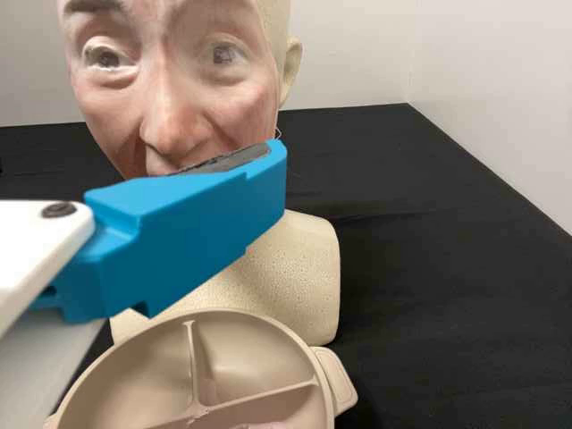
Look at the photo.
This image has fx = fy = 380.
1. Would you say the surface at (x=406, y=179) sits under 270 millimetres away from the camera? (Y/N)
N
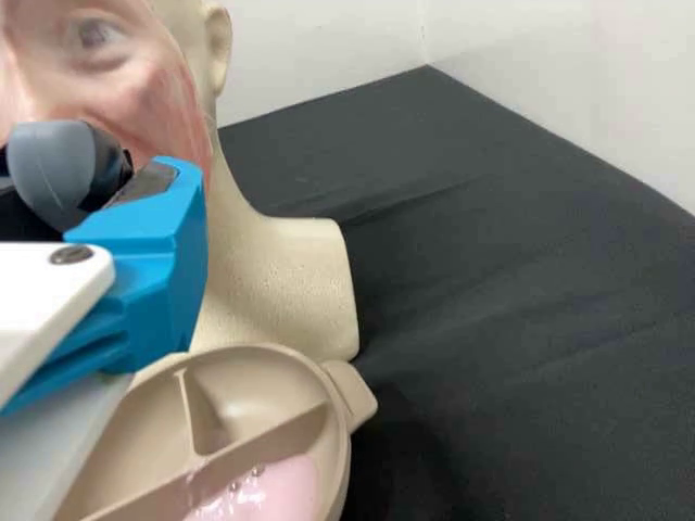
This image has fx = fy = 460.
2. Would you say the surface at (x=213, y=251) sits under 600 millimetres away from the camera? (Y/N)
Y
